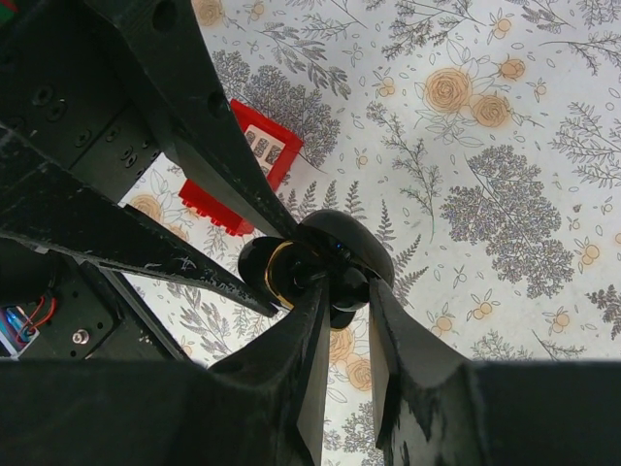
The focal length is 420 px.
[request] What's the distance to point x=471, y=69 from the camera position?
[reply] roughly 34.6 centimeters
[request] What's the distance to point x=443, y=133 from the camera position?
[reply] roughly 35.0 centimeters
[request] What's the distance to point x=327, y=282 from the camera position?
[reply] roughly 14.1 centimeters
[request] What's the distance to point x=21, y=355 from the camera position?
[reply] roughly 44.5 centimeters
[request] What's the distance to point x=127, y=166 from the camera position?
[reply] roughly 16.7 centimeters
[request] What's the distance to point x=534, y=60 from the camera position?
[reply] roughly 33.3 centimeters
